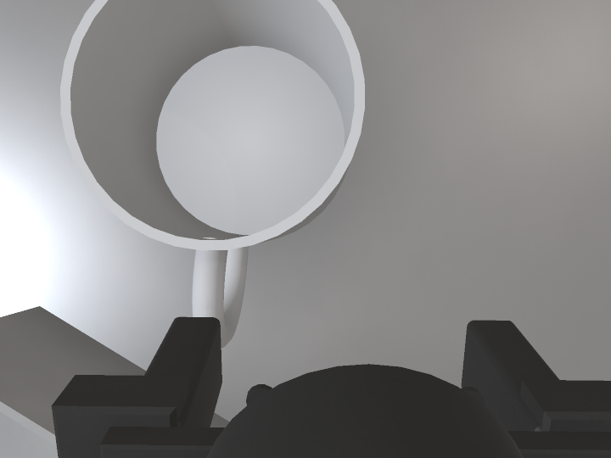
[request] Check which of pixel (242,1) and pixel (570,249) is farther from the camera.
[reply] pixel (570,249)
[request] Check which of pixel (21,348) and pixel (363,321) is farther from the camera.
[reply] pixel (363,321)
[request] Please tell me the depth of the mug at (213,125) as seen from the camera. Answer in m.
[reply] 0.244 m
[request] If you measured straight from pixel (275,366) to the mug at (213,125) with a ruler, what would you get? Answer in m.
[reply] 0.110 m
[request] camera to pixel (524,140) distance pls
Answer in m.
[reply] 0.243 m
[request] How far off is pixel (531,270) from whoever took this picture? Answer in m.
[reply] 0.243 m
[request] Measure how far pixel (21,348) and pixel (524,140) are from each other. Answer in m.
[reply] 0.220 m
